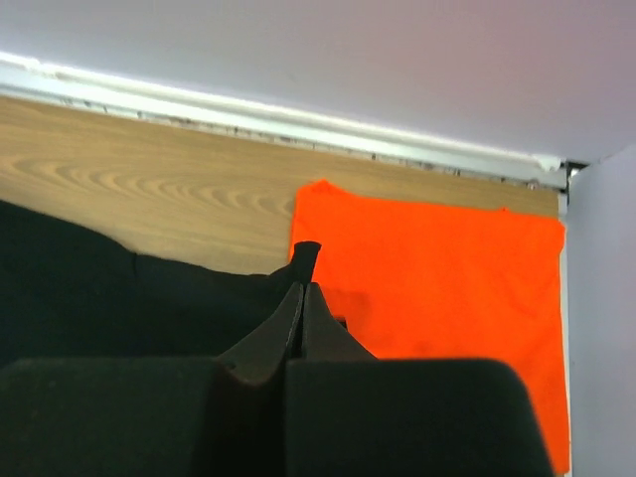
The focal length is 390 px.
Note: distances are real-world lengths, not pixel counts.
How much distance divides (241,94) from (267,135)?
0.046 metres

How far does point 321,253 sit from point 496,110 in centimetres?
20.0

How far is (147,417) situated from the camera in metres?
0.031

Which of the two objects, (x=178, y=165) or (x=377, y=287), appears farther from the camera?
(x=178, y=165)

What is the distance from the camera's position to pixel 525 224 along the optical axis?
34.3cm

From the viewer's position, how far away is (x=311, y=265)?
321 mm

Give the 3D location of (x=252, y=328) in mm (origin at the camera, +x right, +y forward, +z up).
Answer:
(-54, 316, -70)

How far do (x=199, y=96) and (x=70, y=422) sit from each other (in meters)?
0.389

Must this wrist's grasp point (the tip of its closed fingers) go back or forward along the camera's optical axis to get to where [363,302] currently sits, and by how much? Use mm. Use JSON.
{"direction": "forward", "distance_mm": 167}

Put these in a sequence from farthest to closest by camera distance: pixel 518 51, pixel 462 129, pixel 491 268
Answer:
pixel 462 129, pixel 491 268, pixel 518 51

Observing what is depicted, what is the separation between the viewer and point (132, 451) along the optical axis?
0.029 meters

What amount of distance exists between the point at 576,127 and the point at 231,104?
1.048 ft

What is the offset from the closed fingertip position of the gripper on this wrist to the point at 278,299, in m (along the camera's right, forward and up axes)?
(-0.029, 0.173, -0.028)

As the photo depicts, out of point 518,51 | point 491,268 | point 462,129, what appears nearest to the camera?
point 518,51

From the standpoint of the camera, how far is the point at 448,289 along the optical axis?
1.068 ft

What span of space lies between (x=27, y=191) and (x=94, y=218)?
64 mm

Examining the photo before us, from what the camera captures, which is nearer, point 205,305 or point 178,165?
point 205,305

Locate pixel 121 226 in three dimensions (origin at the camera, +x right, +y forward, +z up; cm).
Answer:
(-17.0, 33.5, 1.3)

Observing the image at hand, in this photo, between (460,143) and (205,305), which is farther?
(460,143)

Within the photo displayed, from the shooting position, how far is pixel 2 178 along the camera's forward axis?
13.26 inches

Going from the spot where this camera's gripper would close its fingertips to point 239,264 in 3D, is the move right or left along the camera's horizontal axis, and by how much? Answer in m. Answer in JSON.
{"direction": "left", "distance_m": 0.063}

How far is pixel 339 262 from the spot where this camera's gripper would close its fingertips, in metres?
0.175

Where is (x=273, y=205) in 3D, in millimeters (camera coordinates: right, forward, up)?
(-42, 353, 32)

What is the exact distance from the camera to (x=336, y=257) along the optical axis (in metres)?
0.323

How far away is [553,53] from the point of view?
0.276m

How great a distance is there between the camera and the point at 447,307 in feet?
1.055

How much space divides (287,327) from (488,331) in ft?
0.883
